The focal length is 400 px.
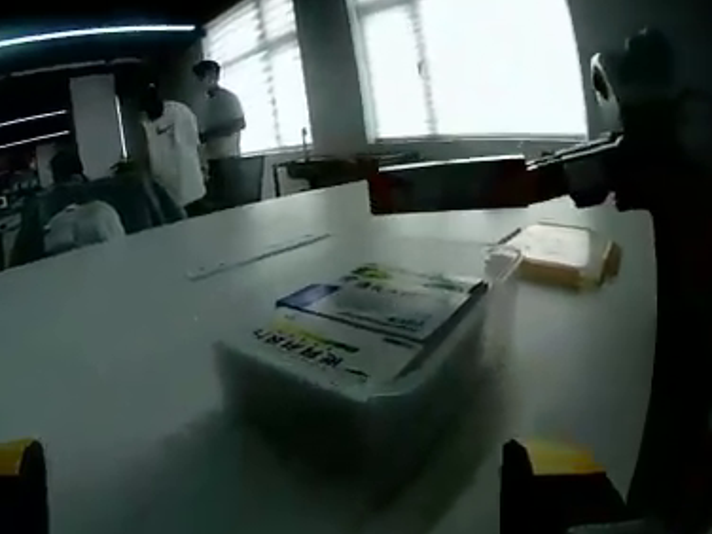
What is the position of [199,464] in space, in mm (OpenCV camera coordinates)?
(-91, 123, 211)

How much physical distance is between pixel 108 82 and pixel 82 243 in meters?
5.59

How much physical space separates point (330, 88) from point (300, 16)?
0.85m

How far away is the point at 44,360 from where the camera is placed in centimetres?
32.8

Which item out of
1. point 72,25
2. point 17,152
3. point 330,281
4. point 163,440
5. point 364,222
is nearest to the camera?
point 163,440

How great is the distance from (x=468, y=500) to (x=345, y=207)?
91.7 cm

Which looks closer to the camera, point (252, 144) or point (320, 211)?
point (320, 211)

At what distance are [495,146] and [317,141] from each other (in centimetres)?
180.9

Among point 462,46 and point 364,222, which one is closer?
point 364,222

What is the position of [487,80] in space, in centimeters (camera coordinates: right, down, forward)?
(96.2, -126.3, 247.2)

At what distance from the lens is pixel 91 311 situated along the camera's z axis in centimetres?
45.9

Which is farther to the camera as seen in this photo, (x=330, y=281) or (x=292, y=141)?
(x=292, y=141)

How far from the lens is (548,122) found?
2.28 metres

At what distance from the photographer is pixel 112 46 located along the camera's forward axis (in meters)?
4.23

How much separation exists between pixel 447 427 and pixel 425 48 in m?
3.06

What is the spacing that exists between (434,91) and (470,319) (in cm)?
292.6

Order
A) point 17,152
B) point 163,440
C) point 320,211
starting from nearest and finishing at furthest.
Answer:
point 163,440 → point 320,211 → point 17,152

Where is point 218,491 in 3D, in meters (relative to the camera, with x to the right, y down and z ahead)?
(-0.072, 0.128, 0.191)

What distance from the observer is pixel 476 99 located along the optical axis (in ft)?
8.48

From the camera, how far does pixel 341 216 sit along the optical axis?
94.2cm

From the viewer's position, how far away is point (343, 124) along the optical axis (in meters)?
3.43

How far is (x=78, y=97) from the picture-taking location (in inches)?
178.70

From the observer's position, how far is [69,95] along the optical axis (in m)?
4.40
